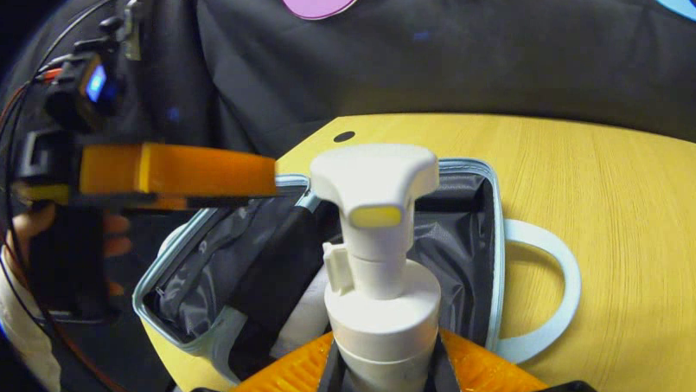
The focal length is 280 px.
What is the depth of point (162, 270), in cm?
28.0
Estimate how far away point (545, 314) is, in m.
0.222
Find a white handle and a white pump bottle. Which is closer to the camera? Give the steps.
White handle: pixel (519, 347), depth ≈ 17.3 cm
White pump bottle: pixel (373, 176), depth ≈ 7.6 cm
Depths: 7.6 < 17.3
Closer: white pump bottle
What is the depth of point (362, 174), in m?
0.077
